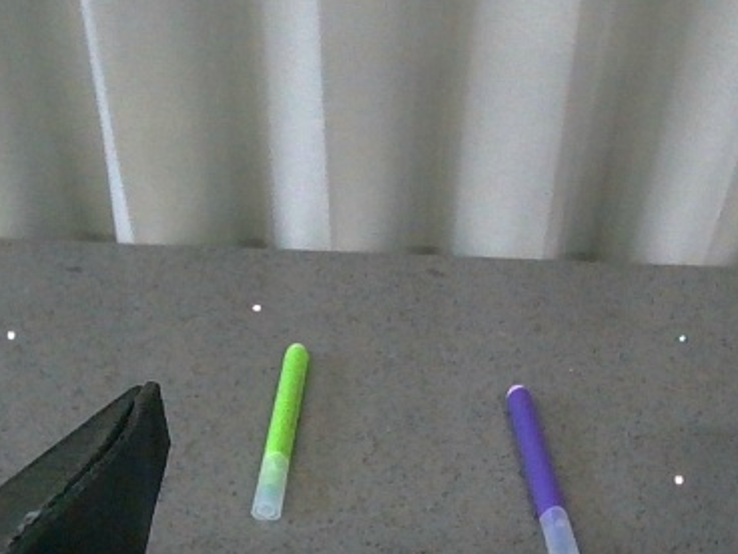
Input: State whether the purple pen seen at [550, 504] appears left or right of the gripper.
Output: right
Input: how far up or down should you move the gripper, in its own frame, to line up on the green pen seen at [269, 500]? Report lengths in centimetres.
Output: down by 26.3cm
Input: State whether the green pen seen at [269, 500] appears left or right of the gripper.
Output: left
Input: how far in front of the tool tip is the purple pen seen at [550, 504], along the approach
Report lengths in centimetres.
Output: roughly 23.0cm
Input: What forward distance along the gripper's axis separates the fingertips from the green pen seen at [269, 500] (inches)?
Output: roughly 9.0in
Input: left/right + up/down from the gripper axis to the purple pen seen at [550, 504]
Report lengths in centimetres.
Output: right by 6.9cm, down by 26.7cm
